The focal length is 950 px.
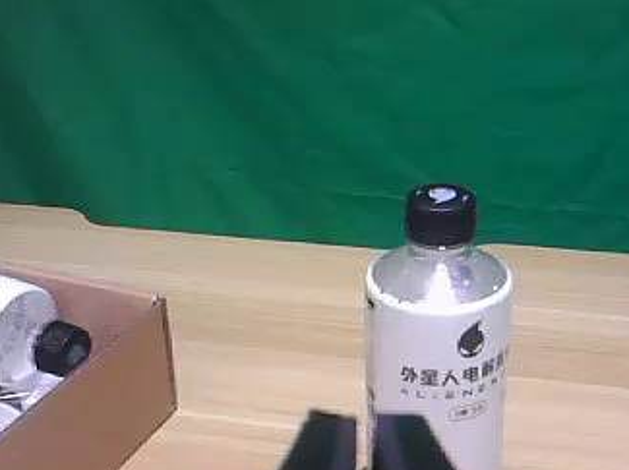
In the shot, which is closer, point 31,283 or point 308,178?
point 31,283

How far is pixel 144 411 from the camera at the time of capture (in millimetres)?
551

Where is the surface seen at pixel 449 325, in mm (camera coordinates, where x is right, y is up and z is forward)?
(56, -38, 390)

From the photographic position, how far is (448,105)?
3.350 feet

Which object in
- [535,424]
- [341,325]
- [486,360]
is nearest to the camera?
[486,360]

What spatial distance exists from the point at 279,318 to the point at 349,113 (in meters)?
0.424

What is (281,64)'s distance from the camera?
1041 mm

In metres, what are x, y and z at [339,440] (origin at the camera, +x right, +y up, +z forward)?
(0.003, -0.023, 0.107)

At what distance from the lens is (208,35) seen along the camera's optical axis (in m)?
1.044

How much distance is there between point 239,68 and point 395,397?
2.290 feet

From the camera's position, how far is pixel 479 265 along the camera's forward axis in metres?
0.403

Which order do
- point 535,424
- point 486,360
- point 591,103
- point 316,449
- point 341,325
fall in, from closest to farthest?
point 316,449 < point 486,360 < point 535,424 < point 341,325 < point 591,103

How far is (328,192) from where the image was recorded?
1104mm

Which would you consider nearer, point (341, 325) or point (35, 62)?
point (341, 325)

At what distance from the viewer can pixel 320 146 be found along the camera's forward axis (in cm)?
107.7

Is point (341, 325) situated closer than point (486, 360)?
No

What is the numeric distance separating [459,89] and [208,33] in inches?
10.89

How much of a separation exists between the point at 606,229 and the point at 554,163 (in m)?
0.101

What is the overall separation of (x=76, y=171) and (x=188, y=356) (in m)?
0.582

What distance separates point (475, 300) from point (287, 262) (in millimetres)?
378

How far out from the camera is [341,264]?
752 millimetres

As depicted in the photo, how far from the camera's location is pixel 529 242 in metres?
1.082

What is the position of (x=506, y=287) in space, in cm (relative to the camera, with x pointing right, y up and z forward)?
(8.2, -2.2, 40.3)
